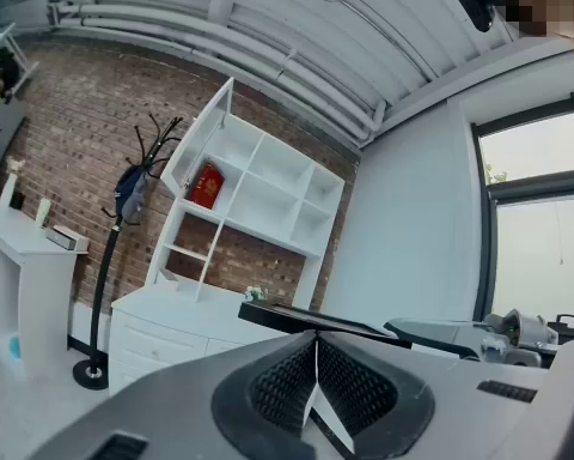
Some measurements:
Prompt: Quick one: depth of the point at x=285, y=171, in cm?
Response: Around 153.4 centimetres.

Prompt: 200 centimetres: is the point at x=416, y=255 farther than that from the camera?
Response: no

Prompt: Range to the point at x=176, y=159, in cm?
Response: The point at x=176, y=159 sits about 75.7 centimetres away.

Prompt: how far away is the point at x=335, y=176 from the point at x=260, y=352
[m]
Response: Best guess: 1.515 metres.

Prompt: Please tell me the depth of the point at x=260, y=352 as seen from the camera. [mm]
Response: Estimated at 77 millimetres.

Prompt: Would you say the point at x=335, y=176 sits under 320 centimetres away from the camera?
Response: yes

